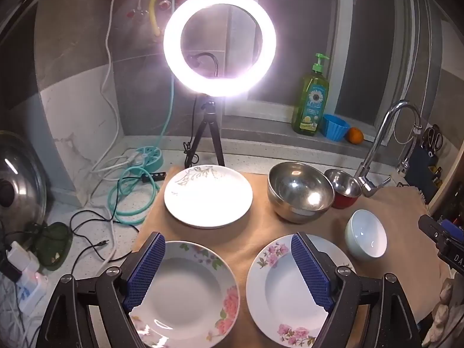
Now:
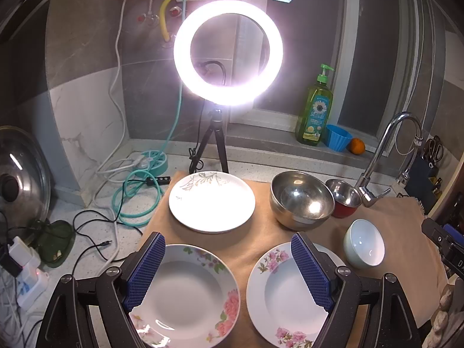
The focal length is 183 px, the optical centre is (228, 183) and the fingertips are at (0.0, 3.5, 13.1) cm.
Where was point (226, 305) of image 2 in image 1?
[225, 302]
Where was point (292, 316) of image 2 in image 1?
[293, 313]
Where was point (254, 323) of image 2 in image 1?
[255, 320]
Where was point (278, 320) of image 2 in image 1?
[279, 317]
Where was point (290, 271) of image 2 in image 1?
[290, 266]
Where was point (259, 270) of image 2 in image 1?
[259, 265]
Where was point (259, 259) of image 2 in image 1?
[258, 254]
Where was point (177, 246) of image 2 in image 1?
[174, 243]
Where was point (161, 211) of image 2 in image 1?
[157, 208]
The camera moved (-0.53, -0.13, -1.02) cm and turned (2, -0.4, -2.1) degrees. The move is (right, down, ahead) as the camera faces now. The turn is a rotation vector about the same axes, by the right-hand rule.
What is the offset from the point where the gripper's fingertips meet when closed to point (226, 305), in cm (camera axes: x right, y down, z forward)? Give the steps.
Match in image 1: (225, 302)
Lens distortion: too large to triangulate
Depth by eye ≈ 22.1 cm
Right of the camera ≈ -0.3 cm
Down from the camera ≈ 17.4 cm
Offset = (right, down, depth) − fingertips = (-0.3, 17.4, 22.1) − (0.0, 3.5, 13.1) = (-0.3, 13.9, 9.0) cm
Between the fingers? no
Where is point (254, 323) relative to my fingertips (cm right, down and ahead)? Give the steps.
Match in image 1: (255, 320)
Lens distortion: too large to triangulate
Depth by eye ≈ 19.6 cm
Right of the camera ≈ 3.6 cm
Down from the camera ≈ 19.2 cm
Offset = (right, down, depth) − fingertips = (3.6, 19.2, 19.6) − (0.0, 3.5, 13.1) = (3.6, 15.7, 6.5) cm
Between the fingers? no
